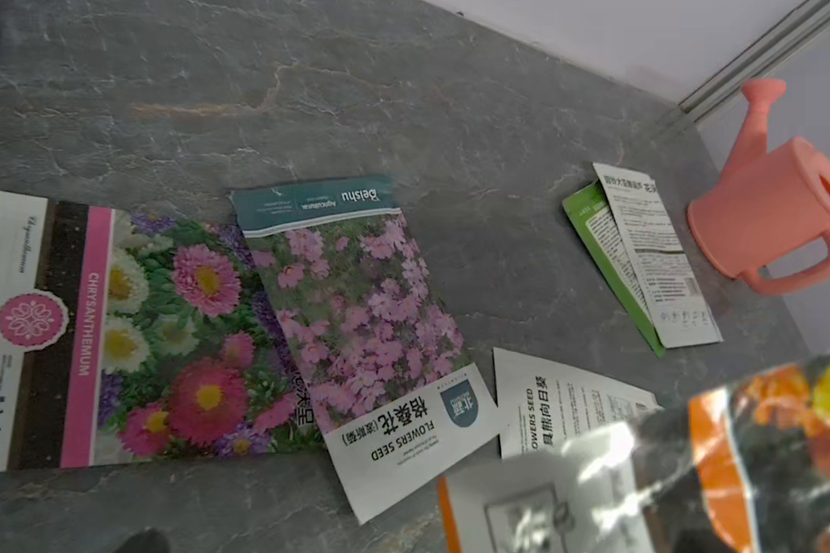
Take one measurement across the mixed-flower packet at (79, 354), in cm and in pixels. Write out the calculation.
Real size ≈ 11.3 cm
Edge pixels: (71, 203), (86, 466)
Apparent size = √((86 - 71)² + (466 - 203)²) = 263 px
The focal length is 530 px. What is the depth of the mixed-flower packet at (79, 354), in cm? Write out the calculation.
Depth = focal length × real size / apparent size = 530 × 11.3 / 263 = 22.8 cm
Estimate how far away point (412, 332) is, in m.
0.317
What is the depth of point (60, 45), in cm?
28.2
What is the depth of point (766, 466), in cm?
11.6
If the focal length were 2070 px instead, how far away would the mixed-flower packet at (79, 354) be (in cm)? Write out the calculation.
Depth = focal length × real size / apparent size = 2070 × 11.3 / 263 = 88.9 cm
